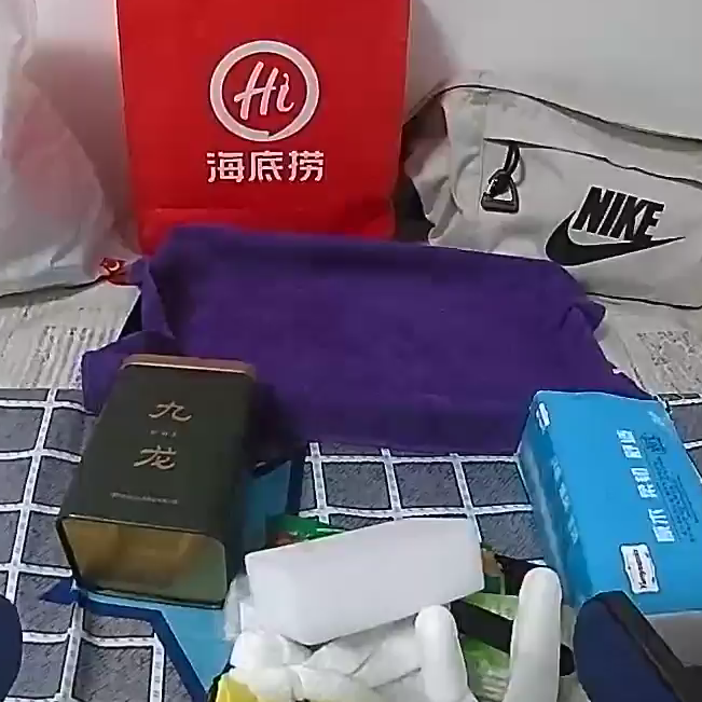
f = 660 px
right or left: where does the purple towel located at column 366, row 336 have to go to get to the grey Nike bag located at column 581, row 196?
=> right
Would a person carrying the red paper bag located at column 263, row 88 over to the grey Nike bag located at column 581, row 196 have to move it toward the right or the left side of the photo?
=> right
Moving the blue tissue pack toward the dark tin located at column 159, row 483: is that a move to the left or to the right in this view?
=> left
Does the red paper bag located at column 263, row 88 have to move farther from or closer to the camera to get to the dark tin located at column 159, row 483?
=> closer
To get the white foam block located at column 366, row 576 over to the red paper bag located at column 263, row 88, would it have to move closer to the camera or farther from the camera?
=> farther
What horizontal direction, left or right, takes the white foam block located at column 366, row 576 to the blue tissue pack in this picture?
=> right
Is the white foam block located at column 366, row 576 wider than 8 centimetres in width? Write 1 for yes and 0 for no.
=> 0
